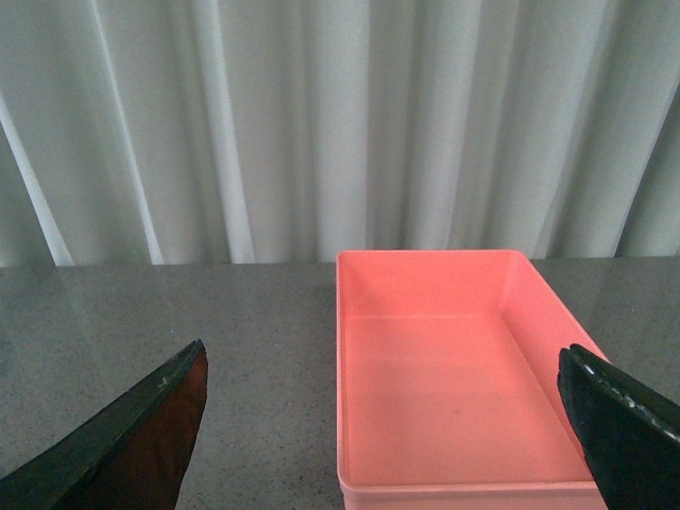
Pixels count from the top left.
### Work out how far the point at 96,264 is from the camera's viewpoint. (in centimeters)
About 74.0 centimeters from the camera.

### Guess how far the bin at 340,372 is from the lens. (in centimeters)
Close to 35.5 centimeters.

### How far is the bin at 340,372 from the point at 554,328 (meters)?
0.243 meters or so.

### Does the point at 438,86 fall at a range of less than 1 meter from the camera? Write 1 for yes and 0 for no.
1

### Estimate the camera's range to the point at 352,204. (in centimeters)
Somewhere near 68.0 centimeters.

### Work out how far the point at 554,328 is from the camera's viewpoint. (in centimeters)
It's about 44.4 centimeters away.

